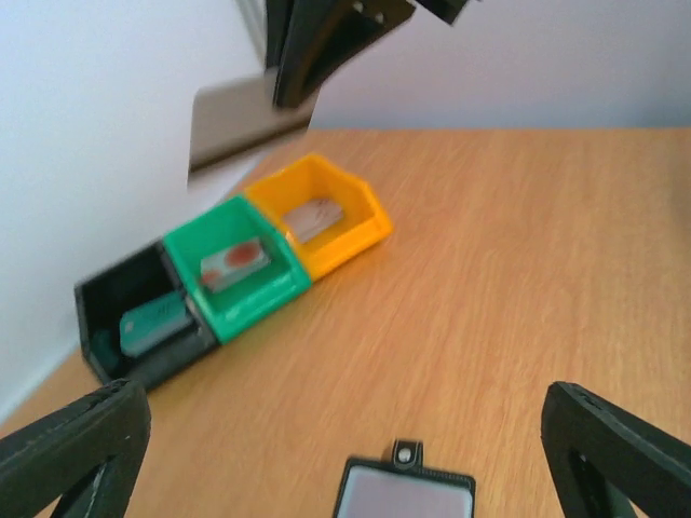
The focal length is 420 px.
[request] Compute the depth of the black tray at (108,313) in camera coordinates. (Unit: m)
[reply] 0.542
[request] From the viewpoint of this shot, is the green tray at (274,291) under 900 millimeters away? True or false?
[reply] true
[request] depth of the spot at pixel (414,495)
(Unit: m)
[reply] 0.314
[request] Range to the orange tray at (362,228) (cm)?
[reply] 51.5
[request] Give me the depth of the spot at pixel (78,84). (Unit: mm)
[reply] 539
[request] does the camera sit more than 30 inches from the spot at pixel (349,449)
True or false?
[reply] false
